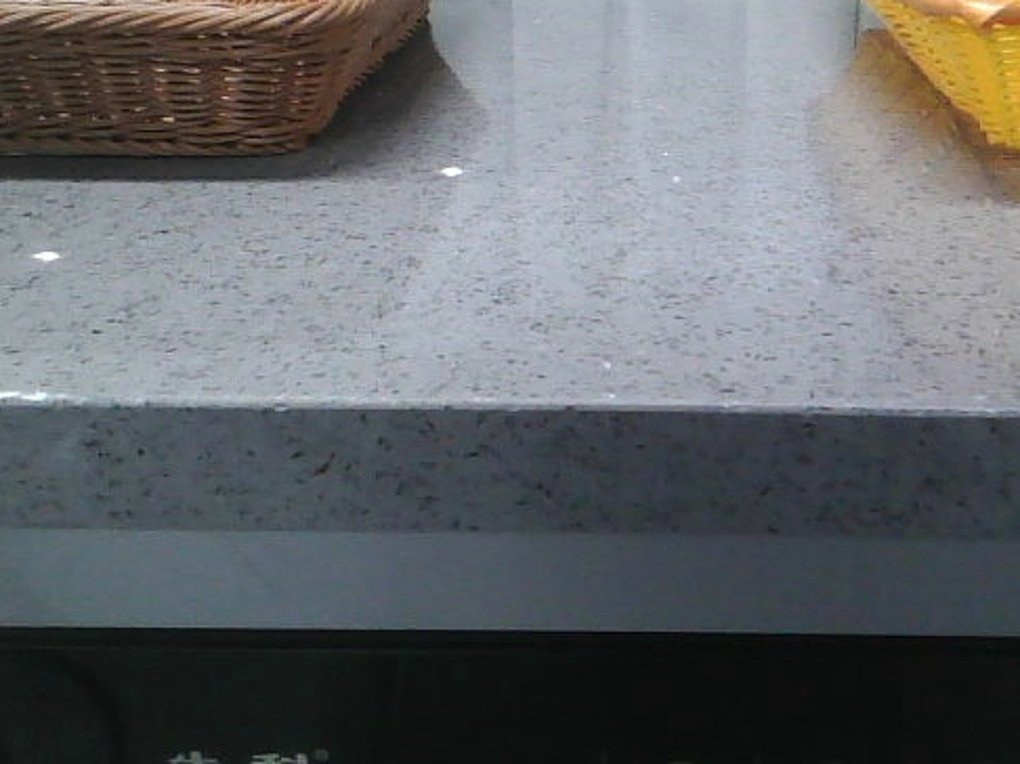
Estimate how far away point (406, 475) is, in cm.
25.9
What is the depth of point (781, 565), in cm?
29.4
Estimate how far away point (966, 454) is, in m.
0.253
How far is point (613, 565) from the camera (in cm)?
29.4
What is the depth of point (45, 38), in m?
0.357
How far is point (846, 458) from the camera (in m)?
0.255
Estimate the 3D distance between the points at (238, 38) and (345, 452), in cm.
17.5
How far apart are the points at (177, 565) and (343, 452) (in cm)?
8.1
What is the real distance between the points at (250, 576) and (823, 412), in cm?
17.2
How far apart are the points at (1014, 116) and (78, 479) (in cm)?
31.3
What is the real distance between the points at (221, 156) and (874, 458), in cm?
28.4
